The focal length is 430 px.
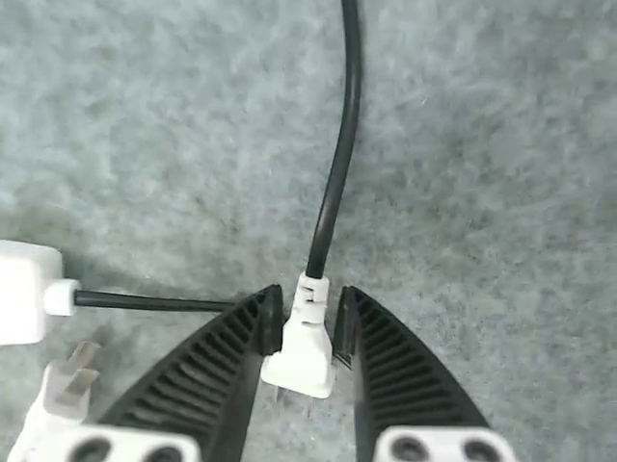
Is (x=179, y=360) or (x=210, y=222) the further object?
(x=210, y=222)

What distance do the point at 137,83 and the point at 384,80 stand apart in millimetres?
76

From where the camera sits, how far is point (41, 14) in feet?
0.43

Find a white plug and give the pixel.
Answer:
[301,359]

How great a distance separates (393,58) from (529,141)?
5.0cm

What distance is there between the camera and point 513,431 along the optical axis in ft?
0.51

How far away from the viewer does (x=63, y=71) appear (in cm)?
13.4

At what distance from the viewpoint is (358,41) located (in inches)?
5.09

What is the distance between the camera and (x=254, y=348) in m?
0.11

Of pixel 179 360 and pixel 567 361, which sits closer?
pixel 179 360

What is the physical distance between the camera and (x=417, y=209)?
14.0 centimetres

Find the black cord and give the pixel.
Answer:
[339,164]

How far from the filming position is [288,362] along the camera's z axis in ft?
0.43

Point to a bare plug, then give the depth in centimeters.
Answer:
[58, 395], 13.8 centimeters

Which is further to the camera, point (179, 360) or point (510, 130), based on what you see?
point (510, 130)

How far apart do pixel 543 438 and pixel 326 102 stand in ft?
0.46

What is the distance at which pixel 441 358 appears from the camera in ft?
0.49

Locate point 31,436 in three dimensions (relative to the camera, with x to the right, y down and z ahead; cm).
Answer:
(-9.1, 6.5, 13.8)

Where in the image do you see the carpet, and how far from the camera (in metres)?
[501,144], 0.136 metres

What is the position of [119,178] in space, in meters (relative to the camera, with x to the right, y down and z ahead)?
(-0.064, -0.017, 0.140)

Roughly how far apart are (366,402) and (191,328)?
0.08 meters
